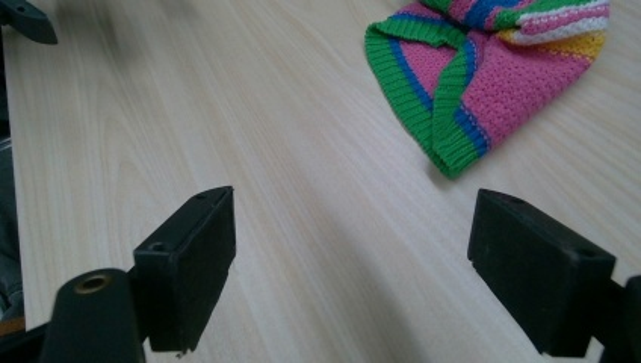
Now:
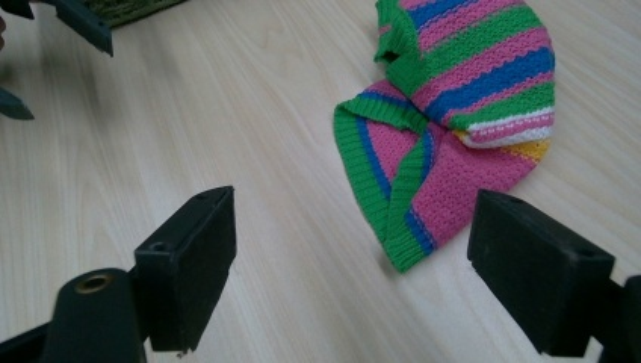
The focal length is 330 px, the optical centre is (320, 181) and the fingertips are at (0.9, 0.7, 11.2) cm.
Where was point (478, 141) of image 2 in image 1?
[530, 32]
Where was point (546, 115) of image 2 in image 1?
[602, 6]
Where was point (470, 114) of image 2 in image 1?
[518, 9]
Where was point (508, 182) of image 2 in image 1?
[562, 80]
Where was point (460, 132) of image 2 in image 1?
[507, 30]
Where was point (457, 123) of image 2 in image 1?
[505, 18]
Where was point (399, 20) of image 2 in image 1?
out of view
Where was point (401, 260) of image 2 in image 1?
[452, 161]
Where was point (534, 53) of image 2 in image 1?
out of view
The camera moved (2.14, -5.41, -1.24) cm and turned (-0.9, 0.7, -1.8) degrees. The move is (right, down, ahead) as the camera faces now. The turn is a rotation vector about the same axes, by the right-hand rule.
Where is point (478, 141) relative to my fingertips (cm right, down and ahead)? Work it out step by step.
In image 1: (530, 32)
Lens distortion: small
With the camera's turn undone = (530, 32) rotated by (0.9, -0.7, 1.8) degrees = (530, 34)
Shift in y = 34 - 141 = -107 px
Pixels from centre = 34 - 181 = -147 px
Depth = (focal length * move down - pixels from centre * move ahead) / shift = (330 * (-5.41) - (-147) * (-1.24)) / (-107) = (-1785.3 - 182.28) / (-107) = -1967.58 / (-107) = 18.4 cm
Right of the camera = (x - centre x) * depth / focal length = (478 - 320) * 18.4 / 330 = 8.8 cm
Down from the camera = (y - centre y) * depth / focal length = (141 - 181) * 18.4 / 330 = -2.2 cm
From the fingertips = (right, down, depth) - fingertips = (8.8, -2.2, 18.4) - (0.9, 0.7, 11.2) = (7.9, -2.9, 7.2) cm
If I closed now, would that point be between the fingertips? no
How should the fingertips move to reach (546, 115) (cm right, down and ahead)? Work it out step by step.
In image 1: (602, 6)
Lens distortion: small
With the camera's turn undone = (602, 6) rotated by (0.9, -0.7, 1.8) degrees = (603, 10)
Shift in y = 10 - 115 = -105 px
Pixels from centre = 10 - 181 = -171 px
Depth = (focal length * move down - pixels from centre * move ahead) / shift = (330 * (-5.41) - (-171) * (-1.24)) / (-105) = (-1785.3 - 212.04) / (-105) = -1997.34 / (-105) = 19.0 cm
Right of the camera: about 13.2 cm
Down from the camera: about -3.8 cm
From the fingertips = (right, down, depth) - fingertips = (13.2, -3.8, 19.0) - (0.9, 0.7, 11.2) = (12.3, -4.5, 7.8) cm
If I closed now, would that point be between the fingertips? no
